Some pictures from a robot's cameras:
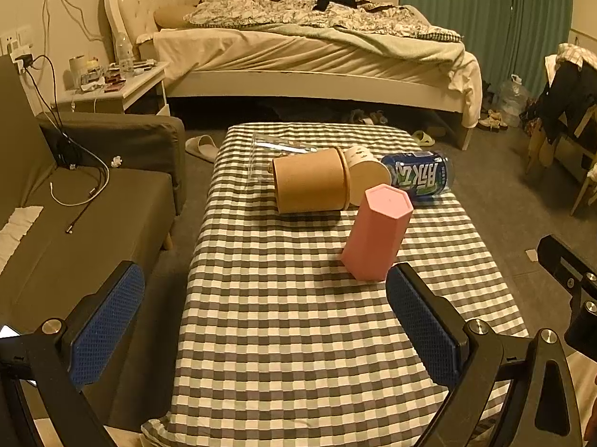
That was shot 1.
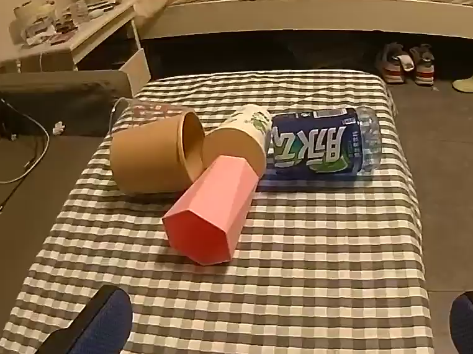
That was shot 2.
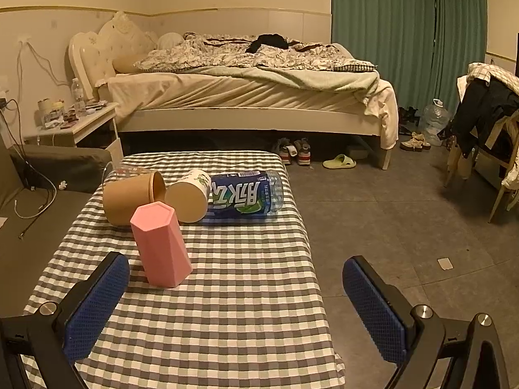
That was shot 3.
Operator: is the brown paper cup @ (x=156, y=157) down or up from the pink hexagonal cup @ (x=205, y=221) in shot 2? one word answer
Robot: up
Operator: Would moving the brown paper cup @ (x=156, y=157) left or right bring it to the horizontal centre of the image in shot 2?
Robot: right
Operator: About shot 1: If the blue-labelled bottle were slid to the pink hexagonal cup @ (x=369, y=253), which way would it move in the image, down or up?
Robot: down
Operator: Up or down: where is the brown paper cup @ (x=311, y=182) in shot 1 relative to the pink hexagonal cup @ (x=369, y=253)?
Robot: up
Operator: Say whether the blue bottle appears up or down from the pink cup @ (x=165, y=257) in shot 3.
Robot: up
